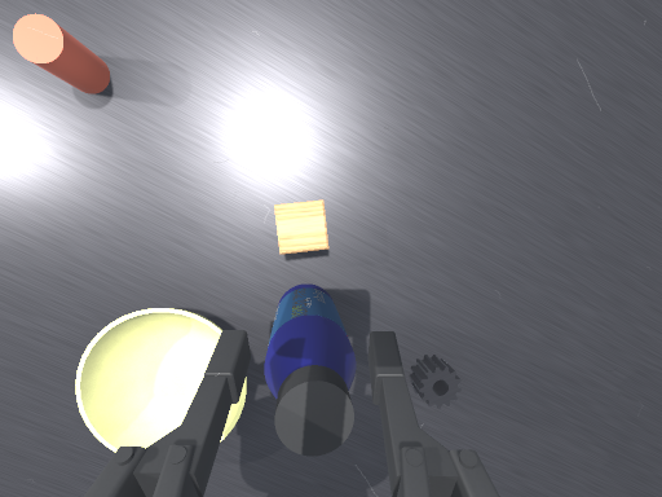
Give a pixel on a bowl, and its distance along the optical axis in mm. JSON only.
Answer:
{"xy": [146, 375], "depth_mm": 248}

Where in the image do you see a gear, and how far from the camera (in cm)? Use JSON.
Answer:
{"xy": [432, 373], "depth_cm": 25.0}

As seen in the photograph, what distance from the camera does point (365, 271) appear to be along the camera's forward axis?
261 mm

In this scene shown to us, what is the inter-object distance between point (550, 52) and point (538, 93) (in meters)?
0.033

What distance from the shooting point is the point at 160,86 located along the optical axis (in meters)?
0.234

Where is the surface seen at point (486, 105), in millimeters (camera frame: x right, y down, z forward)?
(123, -113, 258)

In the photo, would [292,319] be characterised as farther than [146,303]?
No

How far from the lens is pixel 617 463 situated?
0.302 meters

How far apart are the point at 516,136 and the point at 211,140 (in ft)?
0.782

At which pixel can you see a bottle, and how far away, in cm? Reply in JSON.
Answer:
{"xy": [312, 385], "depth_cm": 12.2}

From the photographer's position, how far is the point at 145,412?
245mm

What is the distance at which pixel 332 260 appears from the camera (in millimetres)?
258

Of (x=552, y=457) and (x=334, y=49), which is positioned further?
(x=552, y=457)

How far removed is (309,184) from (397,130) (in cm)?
8.0

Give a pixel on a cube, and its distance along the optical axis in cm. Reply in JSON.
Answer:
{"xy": [301, 227], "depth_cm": 22.0}

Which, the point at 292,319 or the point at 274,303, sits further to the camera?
the point at 274,303

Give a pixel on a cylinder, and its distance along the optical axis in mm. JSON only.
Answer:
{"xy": [60, 53], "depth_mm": 185}

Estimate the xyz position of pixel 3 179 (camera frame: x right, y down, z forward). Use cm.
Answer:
(-23.0, -4.9, 23.0)

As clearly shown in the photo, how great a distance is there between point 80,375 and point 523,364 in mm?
338

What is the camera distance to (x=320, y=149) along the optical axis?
249mm

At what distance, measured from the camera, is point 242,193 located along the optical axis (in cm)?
24.6

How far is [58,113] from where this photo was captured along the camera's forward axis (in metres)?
0.229
